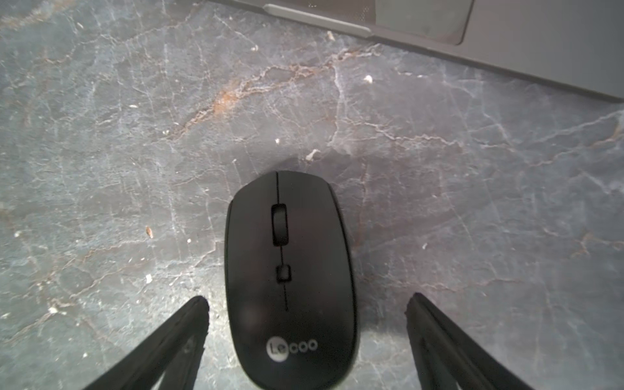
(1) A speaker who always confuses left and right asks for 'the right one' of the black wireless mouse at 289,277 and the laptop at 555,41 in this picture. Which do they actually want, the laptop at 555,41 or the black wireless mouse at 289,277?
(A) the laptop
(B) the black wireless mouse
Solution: (B) the black wireless mouse
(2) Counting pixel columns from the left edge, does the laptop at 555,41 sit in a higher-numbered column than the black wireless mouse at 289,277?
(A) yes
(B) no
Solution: (A) yes
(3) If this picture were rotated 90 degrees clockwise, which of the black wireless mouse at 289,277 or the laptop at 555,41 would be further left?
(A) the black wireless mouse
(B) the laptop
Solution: (A) the black wireless mouse
